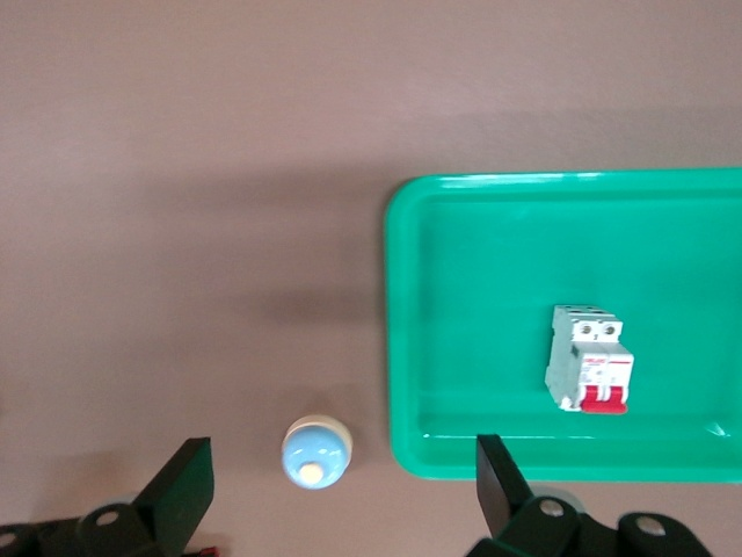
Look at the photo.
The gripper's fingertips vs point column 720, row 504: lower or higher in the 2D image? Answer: Higher.
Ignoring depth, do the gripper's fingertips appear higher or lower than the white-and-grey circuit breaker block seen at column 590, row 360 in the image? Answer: Lower.
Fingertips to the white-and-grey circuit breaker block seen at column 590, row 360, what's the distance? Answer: 23.4 cm.
